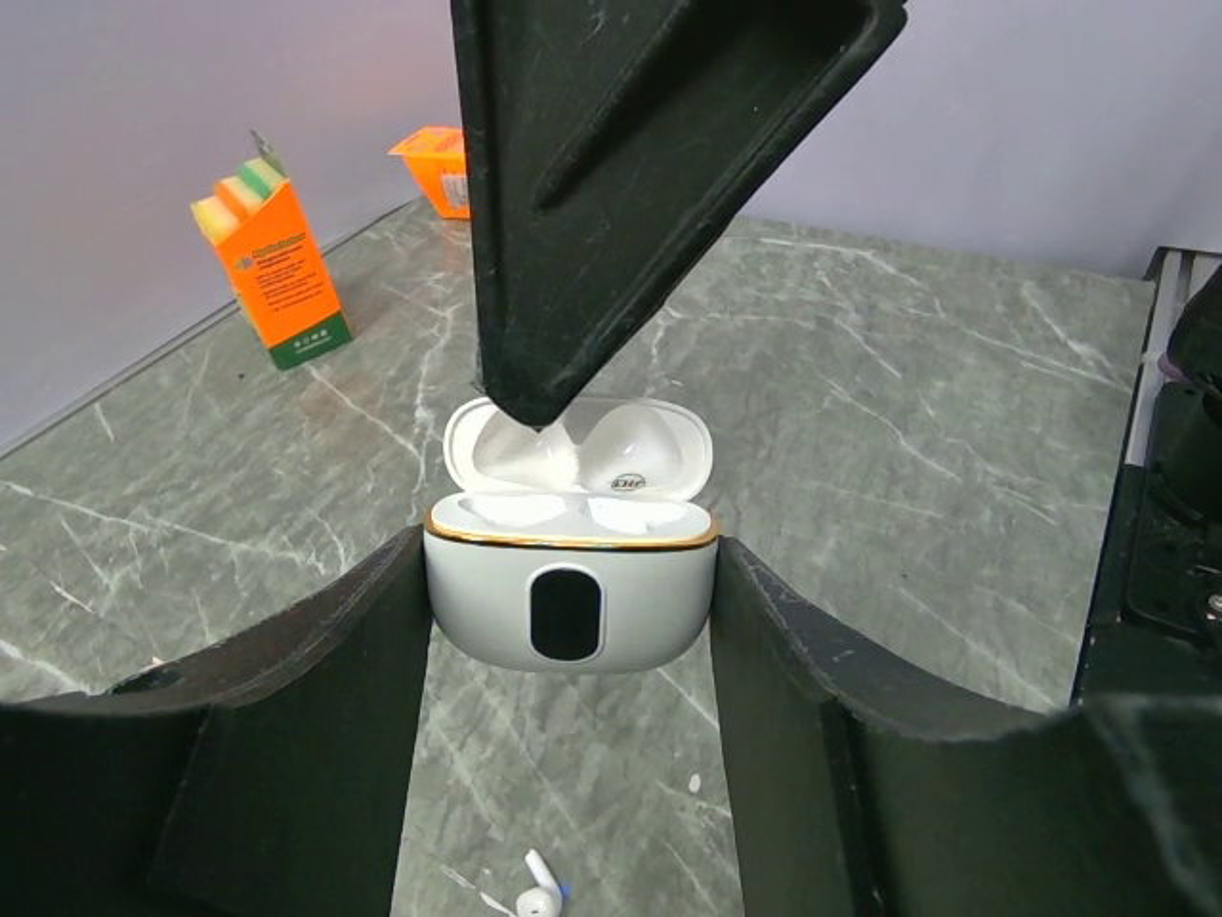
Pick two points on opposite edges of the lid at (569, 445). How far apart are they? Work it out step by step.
True size ~ 5.2 cm
Opposite edges: (446, 440), (711, 452)
Size in the image = sqrt((711 - 446)**2 + (452 - 440)**2) = 265 px
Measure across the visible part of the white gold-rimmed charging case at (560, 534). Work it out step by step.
True size ~ 5.1 cm
Opposite edges: (424, 534), (716, 534)
Size in the image = 716 - 424 = 292 px
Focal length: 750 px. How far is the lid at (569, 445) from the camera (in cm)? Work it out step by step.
Depth = focal length * true size / size in the image = 750 * 5.2 / 265 = 14.7 cm
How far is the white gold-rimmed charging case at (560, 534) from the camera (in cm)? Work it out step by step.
Depth = focal length * true size / size in the image = 750 * 5.1 / 292 = 13.1 cm
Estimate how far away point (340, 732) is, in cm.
9.1
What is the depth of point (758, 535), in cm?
43.2
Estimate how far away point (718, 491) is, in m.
0.460
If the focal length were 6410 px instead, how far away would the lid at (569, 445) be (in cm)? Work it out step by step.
Depth = focal length * true size / size in the image = 6410 * 5.2 / 265 = 125.8 cm
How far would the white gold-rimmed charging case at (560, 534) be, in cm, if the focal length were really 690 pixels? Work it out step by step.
Depth = focal length * true size / size in the image = 690 * 5.1 / 292 = 12.1 cm
